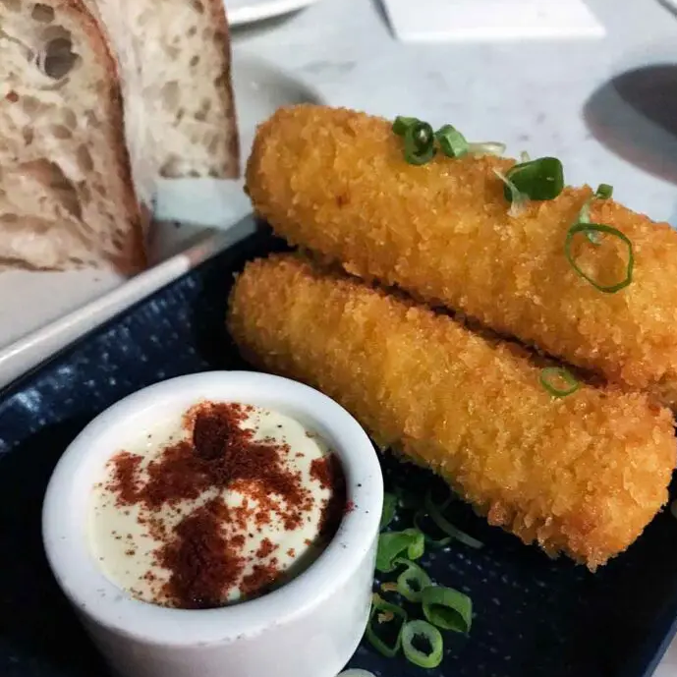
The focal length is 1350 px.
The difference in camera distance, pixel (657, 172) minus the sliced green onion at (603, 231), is 11.4 cm.
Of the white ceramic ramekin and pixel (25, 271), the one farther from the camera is pixel (25, 271).
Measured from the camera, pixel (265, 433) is 30.2 cm away.
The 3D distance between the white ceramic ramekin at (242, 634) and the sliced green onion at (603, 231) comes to 12.4 cm.
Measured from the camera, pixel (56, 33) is 35.6 cm away.
